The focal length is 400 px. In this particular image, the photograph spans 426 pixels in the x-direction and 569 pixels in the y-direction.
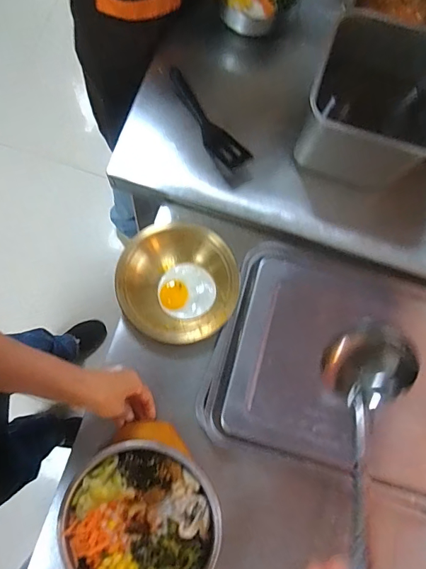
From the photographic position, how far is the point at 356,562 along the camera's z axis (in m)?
0.27

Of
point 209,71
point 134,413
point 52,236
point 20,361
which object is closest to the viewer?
point 20,361

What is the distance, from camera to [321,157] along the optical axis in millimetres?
600

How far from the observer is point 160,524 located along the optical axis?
48.2 cm

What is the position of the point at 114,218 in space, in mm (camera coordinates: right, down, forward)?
(-312, -204, 1238)

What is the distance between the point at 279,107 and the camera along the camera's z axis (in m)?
0.77

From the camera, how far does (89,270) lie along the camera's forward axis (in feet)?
4.76

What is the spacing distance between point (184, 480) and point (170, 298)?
24.5 centimetres

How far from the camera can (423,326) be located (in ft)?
1.99

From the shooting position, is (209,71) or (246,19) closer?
(246,19)

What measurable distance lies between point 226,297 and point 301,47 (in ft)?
1.47

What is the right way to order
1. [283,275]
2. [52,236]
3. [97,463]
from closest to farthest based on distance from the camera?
[97,463] < [283,275] < [52,236]

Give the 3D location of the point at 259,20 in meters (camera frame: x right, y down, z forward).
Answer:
(0.068, -0.405, 0.645)

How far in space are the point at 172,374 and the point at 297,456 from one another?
0.665 ft

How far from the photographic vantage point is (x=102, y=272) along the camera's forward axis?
1.45 meters

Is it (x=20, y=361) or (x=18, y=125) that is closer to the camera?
(x=20, y=361)

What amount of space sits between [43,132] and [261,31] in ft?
3.63

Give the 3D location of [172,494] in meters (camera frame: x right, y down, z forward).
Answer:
(-0.051, 0.256, 0.479)

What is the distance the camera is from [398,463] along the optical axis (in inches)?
21.67

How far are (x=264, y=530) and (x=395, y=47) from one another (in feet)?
2.21

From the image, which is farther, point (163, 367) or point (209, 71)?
point (209, 71)

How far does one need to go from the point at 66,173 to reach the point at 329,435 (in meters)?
1.33

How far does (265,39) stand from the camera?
0.69 meters
